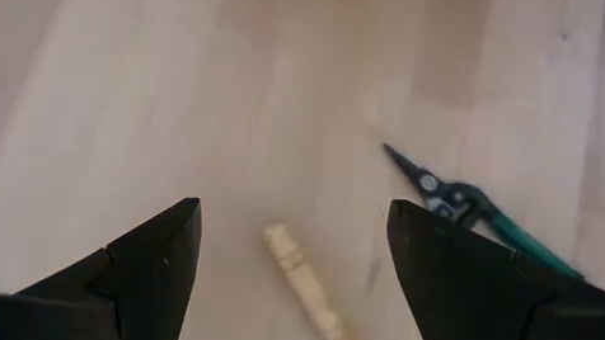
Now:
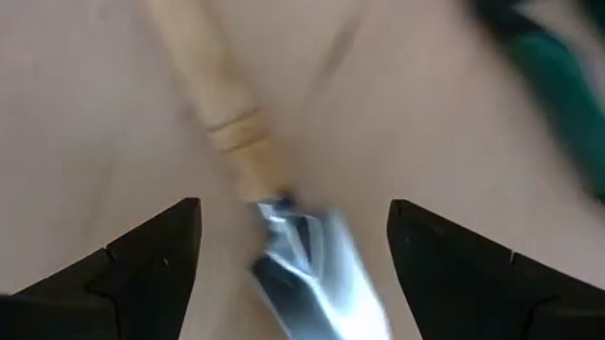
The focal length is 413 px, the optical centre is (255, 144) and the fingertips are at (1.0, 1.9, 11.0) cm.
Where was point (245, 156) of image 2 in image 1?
out of view
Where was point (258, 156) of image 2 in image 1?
[347, 338]
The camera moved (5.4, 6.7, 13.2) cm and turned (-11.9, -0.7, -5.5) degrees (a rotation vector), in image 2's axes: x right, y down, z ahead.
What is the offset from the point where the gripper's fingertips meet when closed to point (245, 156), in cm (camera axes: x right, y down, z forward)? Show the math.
Match in image 1: out of view, so can't triangulate
Depth by eye ≈ 13.7 cm
Right of the camera = (x - centre x) · depth / focal length = (245 - 255) · 13.7 / 413 = -0.3 cm
Down from the camera = (y - centre y) · depth / focal length = (156 - 144) · 13.7 / 413 = 0.4 cm
From the fingertips = (right, down, depth) - fingertips = (-0.3, 0.4, 13.7) - (1.0, 1.9, 11.0) = (-1.3, -1.5, 2.7) cm
Would the fingertips close on that exact spot? no
